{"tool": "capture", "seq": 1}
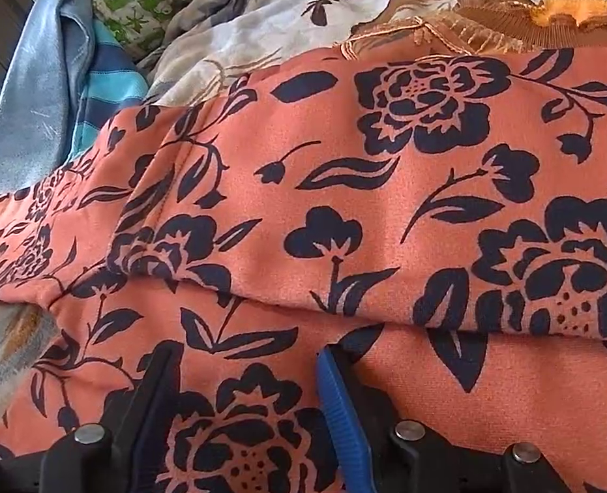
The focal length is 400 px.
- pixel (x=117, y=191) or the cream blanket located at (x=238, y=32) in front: pixel (x=117, y=191)
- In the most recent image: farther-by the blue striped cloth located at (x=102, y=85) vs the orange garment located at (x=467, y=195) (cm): 25.5
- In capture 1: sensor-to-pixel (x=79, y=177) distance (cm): 27.5
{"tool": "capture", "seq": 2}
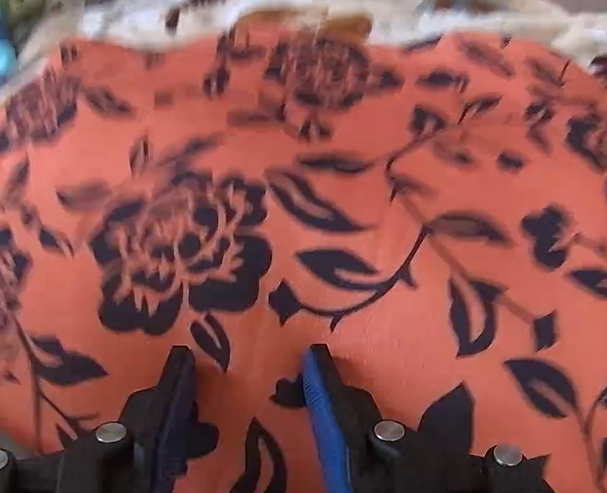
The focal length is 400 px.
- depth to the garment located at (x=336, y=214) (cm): 14.6
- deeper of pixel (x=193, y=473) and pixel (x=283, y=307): pixel (x=283, y=307)
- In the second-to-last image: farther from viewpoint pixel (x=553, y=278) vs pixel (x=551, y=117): pixel (x=551, y=117)
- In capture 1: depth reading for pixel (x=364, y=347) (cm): 11.1
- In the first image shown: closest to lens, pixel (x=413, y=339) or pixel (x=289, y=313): pixel (x=413, y=339)
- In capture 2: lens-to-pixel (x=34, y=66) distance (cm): 29.9
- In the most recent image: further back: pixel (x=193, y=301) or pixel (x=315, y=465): pixel (x=193, y=301)
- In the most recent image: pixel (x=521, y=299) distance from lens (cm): 12.6
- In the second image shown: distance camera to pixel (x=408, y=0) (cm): 30.3
